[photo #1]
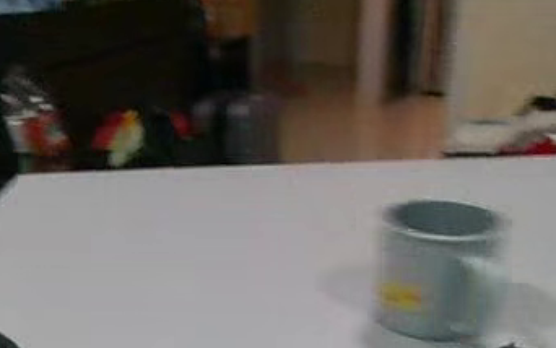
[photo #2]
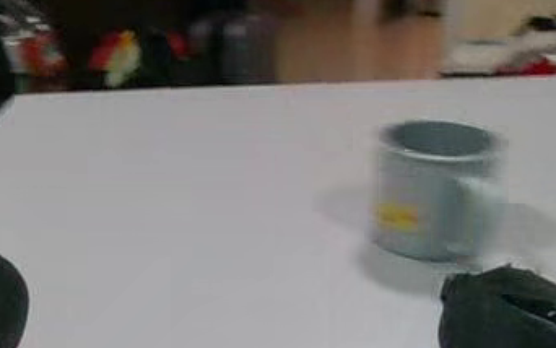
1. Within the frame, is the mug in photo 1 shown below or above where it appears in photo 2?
Below.
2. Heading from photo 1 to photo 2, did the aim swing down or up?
Down.
